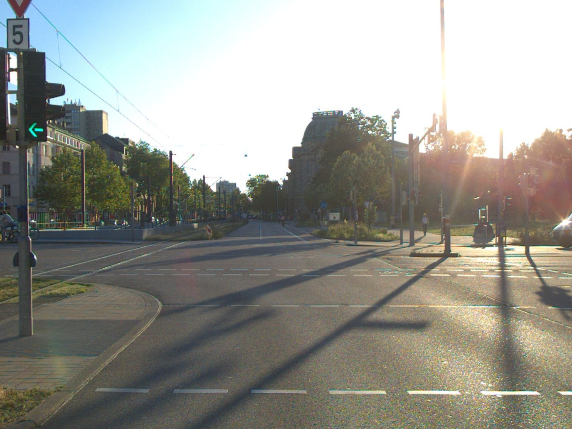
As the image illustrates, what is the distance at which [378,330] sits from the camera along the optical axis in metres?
9.26

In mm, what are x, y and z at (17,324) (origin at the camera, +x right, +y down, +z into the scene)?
(-3787, 1478, 9455)

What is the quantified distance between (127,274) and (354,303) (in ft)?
26.6

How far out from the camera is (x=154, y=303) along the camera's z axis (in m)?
11.9

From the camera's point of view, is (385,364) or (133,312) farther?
(133,312)

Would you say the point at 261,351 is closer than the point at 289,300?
Yes

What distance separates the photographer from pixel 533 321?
10238 millimetres

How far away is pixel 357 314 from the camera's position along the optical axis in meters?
10.8

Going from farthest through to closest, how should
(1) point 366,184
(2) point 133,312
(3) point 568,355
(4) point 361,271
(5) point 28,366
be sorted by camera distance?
(1) point 366,184 → (4) point 361,271 → (2) point 133,312 → (3) point 568,355 → (5) point 28,366

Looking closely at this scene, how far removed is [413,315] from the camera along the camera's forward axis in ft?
35.2

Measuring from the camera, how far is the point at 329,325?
384 inches

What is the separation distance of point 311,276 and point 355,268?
9.30ft

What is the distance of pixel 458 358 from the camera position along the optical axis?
748 cm

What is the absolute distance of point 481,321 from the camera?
400 inches

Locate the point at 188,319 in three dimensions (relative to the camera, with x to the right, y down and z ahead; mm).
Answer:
(-1471, 1511, 10146)

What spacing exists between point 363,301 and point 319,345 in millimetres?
4654

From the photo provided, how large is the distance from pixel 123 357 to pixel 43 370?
3.09 feet

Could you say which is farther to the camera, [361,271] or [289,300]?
[361,271]

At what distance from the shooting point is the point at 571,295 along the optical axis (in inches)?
544

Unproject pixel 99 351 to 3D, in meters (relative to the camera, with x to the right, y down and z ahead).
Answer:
(-2.10, 1.48, 7.57)

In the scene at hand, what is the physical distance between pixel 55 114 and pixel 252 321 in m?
3.97

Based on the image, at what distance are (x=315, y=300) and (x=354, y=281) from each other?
3908 mm

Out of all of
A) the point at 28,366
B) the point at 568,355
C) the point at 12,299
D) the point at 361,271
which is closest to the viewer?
the point at 28,366
